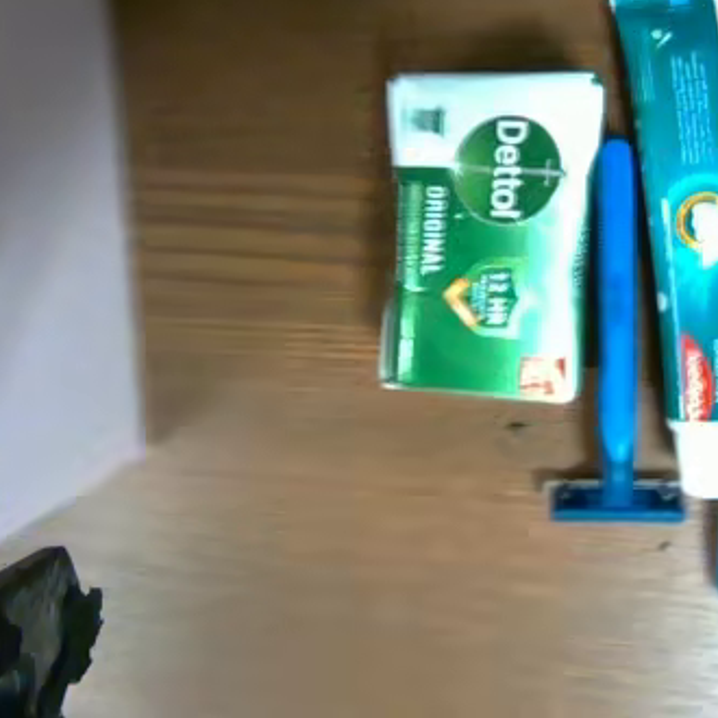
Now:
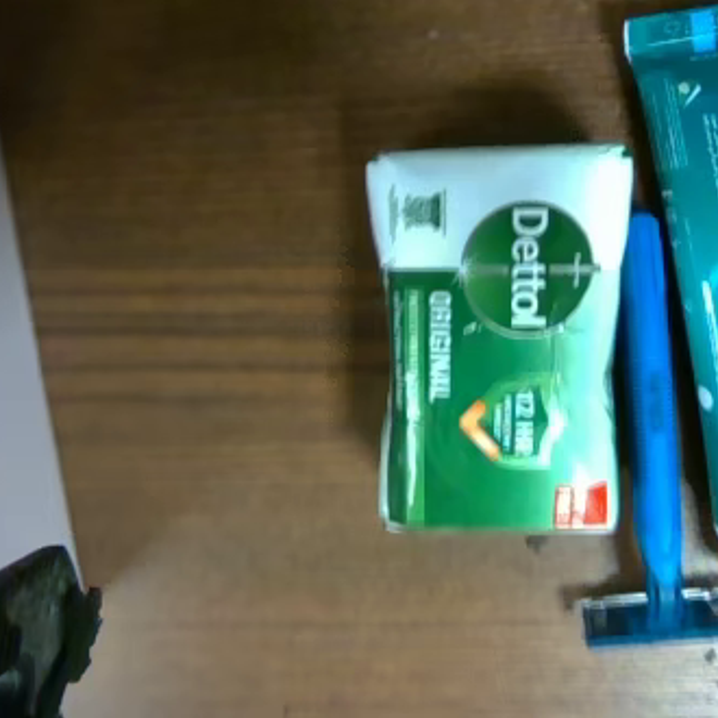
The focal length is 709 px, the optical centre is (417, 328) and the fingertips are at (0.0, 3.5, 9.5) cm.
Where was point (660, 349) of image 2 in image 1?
[624, 255]
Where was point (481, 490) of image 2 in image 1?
[460, 354]
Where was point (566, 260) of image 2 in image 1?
[539, 164]
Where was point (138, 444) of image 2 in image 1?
[197, 317]
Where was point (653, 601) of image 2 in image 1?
[607, 479]
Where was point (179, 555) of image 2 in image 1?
[223, 413]
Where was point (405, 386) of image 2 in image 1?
[404, 264]
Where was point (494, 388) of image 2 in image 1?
[475, 267]
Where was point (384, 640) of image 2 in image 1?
[380, 499]
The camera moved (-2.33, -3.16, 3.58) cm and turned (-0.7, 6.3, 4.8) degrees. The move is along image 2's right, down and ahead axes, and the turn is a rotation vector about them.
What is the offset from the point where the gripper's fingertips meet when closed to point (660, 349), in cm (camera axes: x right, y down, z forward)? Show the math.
Same point in image 1: (624, 255)
Lens distortion: small
Without the rotation = (624, 255) rotated by (0.7, -6.3, -4.8) degrees = (535, 235)
Disparity in x = 535 - 660 = -125 px
Pixels from centre = 535 - 417 = 118 px
Depth = (focal length * move right - pixels from centre * move ahead) / disparity = (709 * (-2.33) - 118 * 3.58) / (-125) = (-1651.97 - 422.44) / (-125) = -2074.41 / (-125) = 16.6 cm
Right of the camera = (x - centre x) * depth / focal length = (660 - 417) * 16.6 / 709 = 5.7 cm
Down from the camera = (y - centre y) * depth / focal length = (349 - 328) * 16.6 / 709 = 0.5 cm
Offset = (right, down, depth) - fingertips = (5.7, 0.5, 16.6) - (0.0, 3.5, 9.5) = (5.7, -3.0, 7.1) cm
Between the fingers? no
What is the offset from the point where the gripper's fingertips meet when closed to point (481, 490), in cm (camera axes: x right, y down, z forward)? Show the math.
Same point in image 1: (460, 354)
Lens distortion: small
Without the rotation = (460, 354) rotated by (0.7, -6.3, -4.8) degrees = (384, 345)
Disparity in y = 345 - 490 = -145 px
Pixels from centre = 345 - 328 = 17 px
Depth = (focal length * move down - pixels from centre * move ahead) / disparity = (709 * (-3.16) - 17 * 3.58) / (-145) = (-2240.44 - 60.86) / (-145) = -2301.3 / (-145) = 15.9 cm
Right of the camera = (x - centre x) * depth / focal length = (481 - 417) * 15.9 / 709 = 1.4 cm
Down from the camera = (y - centre y) * depth / focal length = (490 - 328) * 15.9 / 709 = 3.6 cm
Offset = (right, down, depth) - fingertips = (1.4, 3.6, 15.9) - (0.0, 3.5, 9.5) = (1.4, 0.1, 6.4) cm
Between the fingers? no
